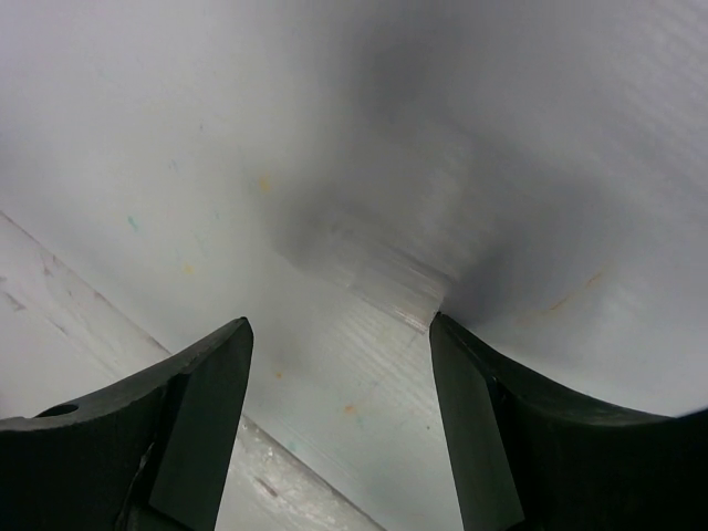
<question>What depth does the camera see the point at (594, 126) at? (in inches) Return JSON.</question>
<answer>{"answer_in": 3.9}</answer>
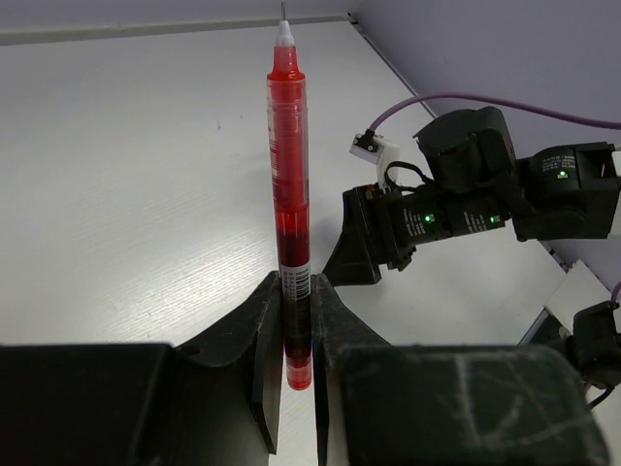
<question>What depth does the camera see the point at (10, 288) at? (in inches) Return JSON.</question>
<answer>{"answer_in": 13.5}</answer>
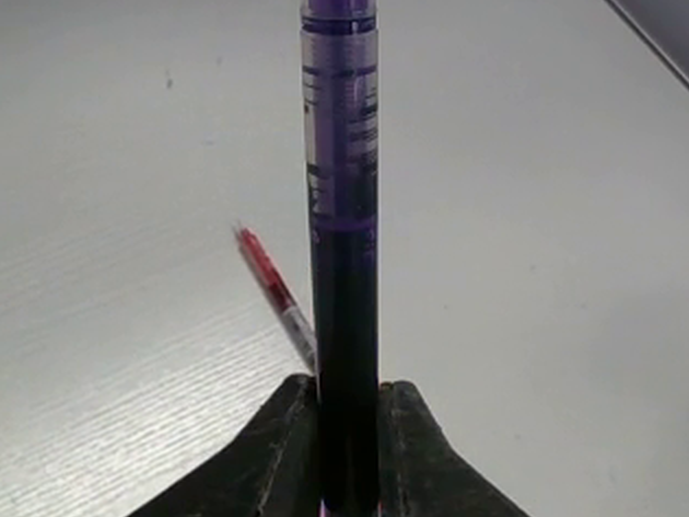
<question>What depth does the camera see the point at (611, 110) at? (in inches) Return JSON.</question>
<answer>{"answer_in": 28.1}</answer>
